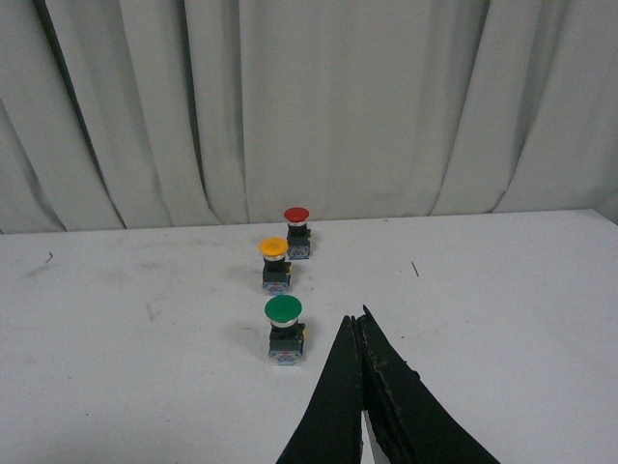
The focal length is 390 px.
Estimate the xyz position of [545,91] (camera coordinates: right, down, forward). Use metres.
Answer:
(0.348, -0.215, 0.564)

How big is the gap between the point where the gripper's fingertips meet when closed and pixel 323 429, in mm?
38

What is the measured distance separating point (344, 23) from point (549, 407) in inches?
20.16

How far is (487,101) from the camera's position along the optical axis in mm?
574

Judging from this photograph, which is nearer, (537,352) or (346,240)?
(537,352)

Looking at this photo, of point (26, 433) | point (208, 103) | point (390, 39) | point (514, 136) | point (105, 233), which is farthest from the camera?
point (105, 233)

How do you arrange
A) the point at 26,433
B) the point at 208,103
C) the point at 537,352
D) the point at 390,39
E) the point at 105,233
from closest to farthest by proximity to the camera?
1. the point at 26,433
2. the point at 537,352
3. the point at 390,39
4. the point at 208,103
5. the point at 105,233

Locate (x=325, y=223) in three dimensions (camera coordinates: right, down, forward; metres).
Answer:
(0.029, -0.023, 0.697)

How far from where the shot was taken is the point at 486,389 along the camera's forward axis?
0.39 meters

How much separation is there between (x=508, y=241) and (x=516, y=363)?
0.885ft

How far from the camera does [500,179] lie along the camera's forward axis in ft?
2.15

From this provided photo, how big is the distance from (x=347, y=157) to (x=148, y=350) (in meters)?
0.40

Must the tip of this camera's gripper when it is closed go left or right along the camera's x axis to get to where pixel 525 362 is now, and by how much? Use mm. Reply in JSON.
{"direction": "right", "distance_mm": 230}

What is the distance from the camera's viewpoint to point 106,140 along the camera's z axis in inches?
23.10

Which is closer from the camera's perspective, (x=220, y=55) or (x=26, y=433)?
(x=26, y=433)

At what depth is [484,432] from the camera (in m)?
0.35

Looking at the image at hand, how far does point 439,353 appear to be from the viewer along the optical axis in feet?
1.42

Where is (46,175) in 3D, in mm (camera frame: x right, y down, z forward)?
(-429, -100, 622)

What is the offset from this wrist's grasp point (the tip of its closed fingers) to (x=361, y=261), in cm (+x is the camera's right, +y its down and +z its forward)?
(7.2, 1.6, 49.2)

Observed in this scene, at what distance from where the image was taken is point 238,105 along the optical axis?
57.5cm

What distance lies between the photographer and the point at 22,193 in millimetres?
649

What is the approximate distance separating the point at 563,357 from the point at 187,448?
40.5 centimetres

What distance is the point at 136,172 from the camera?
0.62 m

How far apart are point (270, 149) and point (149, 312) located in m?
0.30

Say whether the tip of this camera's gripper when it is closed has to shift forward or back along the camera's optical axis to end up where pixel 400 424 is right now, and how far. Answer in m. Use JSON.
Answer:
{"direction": "back", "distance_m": 0.033}

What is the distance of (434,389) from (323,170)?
0.38 metres
